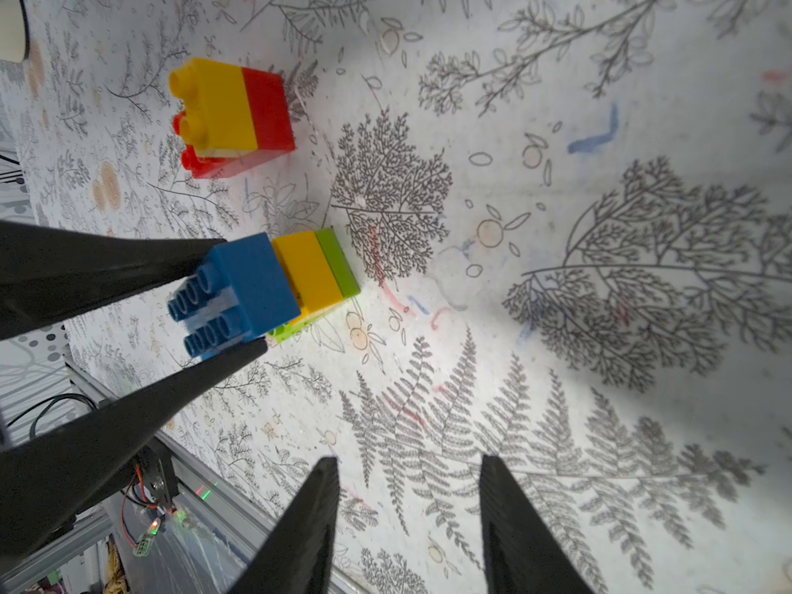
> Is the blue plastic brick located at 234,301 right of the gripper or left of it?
Left
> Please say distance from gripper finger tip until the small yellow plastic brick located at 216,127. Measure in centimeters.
Around 13.4 centimeters
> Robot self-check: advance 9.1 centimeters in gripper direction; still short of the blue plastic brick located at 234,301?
No
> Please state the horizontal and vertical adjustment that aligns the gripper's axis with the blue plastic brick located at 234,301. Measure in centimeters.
Left: 5.9 centimeters, up: 2.4 centimeters
